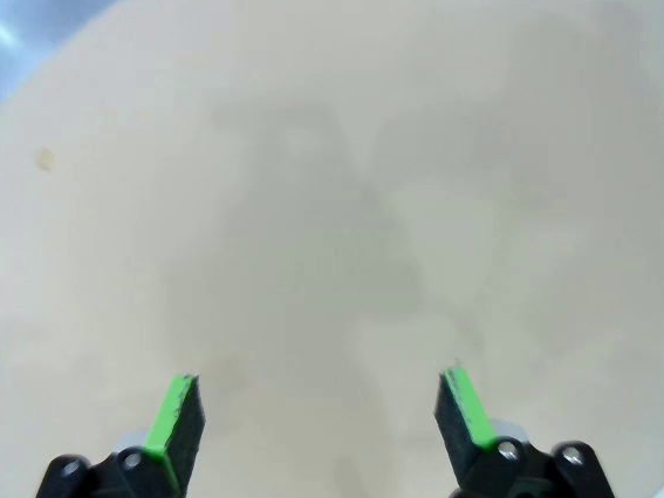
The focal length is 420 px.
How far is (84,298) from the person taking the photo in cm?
26.5

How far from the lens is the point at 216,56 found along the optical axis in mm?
283

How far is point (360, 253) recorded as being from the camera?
262mm

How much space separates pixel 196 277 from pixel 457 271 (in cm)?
16.6

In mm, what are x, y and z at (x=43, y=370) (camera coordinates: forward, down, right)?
(260, 91, -218)

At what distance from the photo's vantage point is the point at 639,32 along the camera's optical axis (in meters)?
0.274

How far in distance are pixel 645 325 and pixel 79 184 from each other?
1.417 ft

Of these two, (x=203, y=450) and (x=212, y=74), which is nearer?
(x=203, y=450)

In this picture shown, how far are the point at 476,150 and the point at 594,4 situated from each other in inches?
8.01

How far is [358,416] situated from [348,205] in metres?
0.133

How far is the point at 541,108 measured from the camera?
268 millimetres

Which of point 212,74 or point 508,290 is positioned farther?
point 212,74

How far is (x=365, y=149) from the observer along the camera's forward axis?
10.60 inches

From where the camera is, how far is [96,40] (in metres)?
0.293

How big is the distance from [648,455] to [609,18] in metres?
0.364

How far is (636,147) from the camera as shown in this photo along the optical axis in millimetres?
263

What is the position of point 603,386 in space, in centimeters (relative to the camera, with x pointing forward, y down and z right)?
(24.5, 9.4, 19.2)

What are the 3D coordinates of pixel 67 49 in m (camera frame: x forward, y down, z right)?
(0.294, -0.178, -0.231)

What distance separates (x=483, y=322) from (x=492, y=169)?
0.329ft

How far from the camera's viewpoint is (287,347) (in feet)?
0.844
